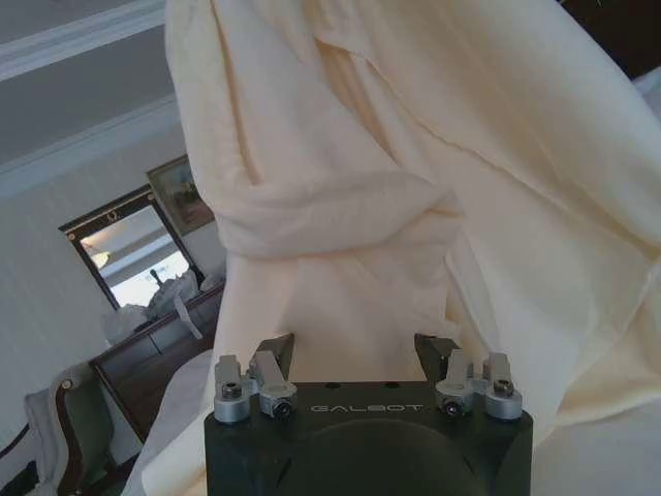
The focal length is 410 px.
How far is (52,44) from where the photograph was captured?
239.3 cm

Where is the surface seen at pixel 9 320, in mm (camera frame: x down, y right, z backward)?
(502, -2401, -2999)

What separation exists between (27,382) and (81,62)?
2303 mm

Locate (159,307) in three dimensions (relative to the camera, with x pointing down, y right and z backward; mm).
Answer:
(397, -1273, -2982)

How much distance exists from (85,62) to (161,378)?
2.13 metres

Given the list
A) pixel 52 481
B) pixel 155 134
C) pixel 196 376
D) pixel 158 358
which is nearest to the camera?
pixel 196 376

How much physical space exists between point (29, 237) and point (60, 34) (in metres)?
1.55

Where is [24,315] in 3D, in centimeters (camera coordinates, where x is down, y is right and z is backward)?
(46.8, -231.7, -302.9)

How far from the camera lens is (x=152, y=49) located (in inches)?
109.74

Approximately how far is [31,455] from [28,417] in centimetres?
25.8

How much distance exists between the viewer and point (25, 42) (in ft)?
7.61

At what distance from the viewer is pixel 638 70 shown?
160.1cm

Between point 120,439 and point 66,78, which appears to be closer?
point 66,78

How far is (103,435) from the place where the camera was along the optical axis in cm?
284.5

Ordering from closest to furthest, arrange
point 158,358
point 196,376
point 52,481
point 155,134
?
point 196,376 < point 52,481 < point 158,358 < point 155,134

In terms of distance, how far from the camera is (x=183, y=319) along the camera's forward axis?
2.87m

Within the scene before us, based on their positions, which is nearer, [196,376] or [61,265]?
[196,376]

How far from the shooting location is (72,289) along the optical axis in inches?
123.81

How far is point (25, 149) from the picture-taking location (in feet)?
9.95

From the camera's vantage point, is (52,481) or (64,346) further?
(64,346)

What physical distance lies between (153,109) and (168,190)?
28.59 inches

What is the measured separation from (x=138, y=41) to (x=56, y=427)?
8.084 feet

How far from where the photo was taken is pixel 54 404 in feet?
7.83
